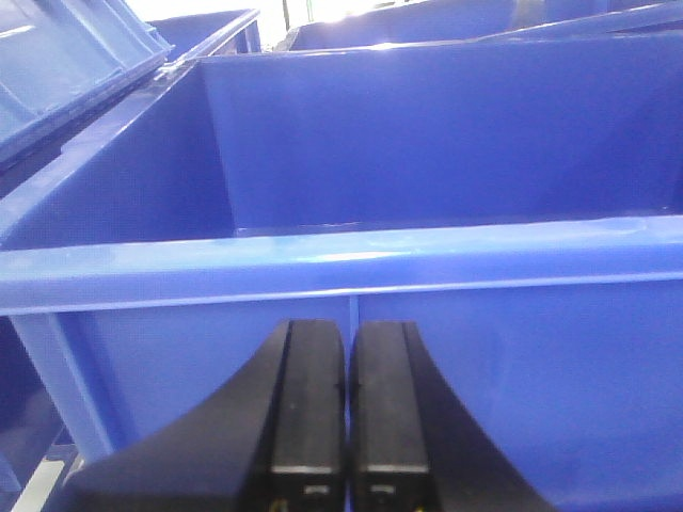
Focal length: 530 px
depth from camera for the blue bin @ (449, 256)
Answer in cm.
about 15.9 centimeters
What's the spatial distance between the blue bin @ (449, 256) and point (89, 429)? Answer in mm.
about 162 millimeters
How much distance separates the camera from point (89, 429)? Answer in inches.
about 8.4 inches
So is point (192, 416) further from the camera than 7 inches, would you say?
no
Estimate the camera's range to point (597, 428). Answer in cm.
about 22.1 centimeters
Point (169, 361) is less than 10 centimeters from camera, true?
no
